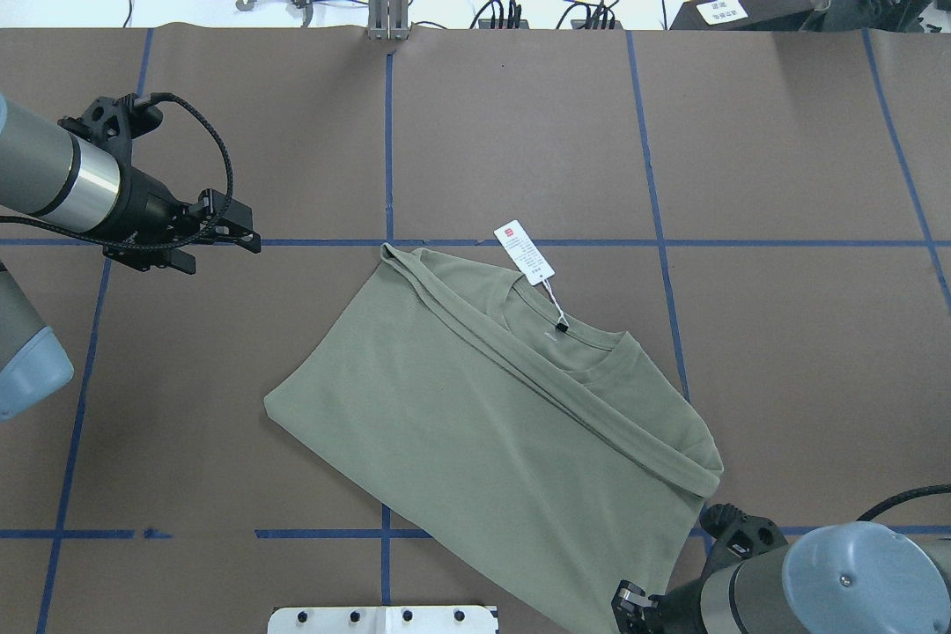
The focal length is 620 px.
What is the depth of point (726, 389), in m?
0.826
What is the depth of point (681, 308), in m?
0.863
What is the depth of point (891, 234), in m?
0.909
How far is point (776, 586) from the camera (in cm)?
41.5
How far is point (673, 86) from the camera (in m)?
1.001
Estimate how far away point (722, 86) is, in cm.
100.3
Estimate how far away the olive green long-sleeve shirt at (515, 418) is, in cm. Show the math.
True span ≈ 54.4 cm
Edges: (339, 296), (691, 540)
Span in pixels = √((691 − 339)² + (540 − 296)²) = 428 px
Depth = focal length × true span / span in pixels = 620 × 54.4 / 428 = 78.8 cm
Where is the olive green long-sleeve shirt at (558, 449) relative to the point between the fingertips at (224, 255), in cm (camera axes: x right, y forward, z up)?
39.9, 10.3, -23.8
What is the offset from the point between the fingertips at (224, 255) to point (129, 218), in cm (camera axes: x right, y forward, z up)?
-3.6, -15.5, 1.7
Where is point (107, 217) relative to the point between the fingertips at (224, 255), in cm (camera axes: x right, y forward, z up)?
-4.9, -16.7, 1.6
